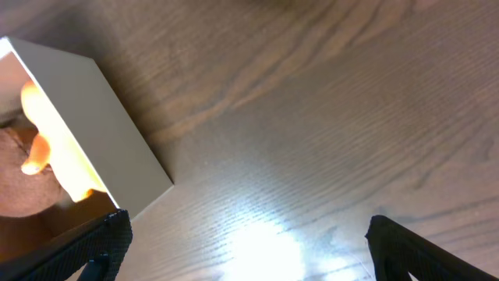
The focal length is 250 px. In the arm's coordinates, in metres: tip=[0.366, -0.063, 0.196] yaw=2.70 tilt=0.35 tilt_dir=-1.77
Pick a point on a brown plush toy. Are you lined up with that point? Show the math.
Brown plush toy: at (30, 192)
Spot straight below the gripper: (263, 153)
Error right in the picture ~ -0.245 m
Error up in the picture ~ -0.039 m
Picture right, in the arm's axes = (cos(yaw), sin(yaw)) = (cos(2.70), sin(2.70)) = (-0.904, 0.427)
Picture up, in the arm's axes = (-sin(yaw), cos(yaw)) = (-0.427, -0.904)
Move = error right * picture right + error up * picture up = -0.245 * (-0.904, 0.427) + (-0.039) * (-0.427, -0.904) = (0.238, -0.069) m
Goal = tip + move = (0.366, -0.063) + (0.238, -0.069) = (0.604, -0.132) m
Distance to move = sqrt(0.238**2 + (-0.069)**2) = 0.248 m
Lined up (within 0.02 m)? 0.248 >= 0.02, so no
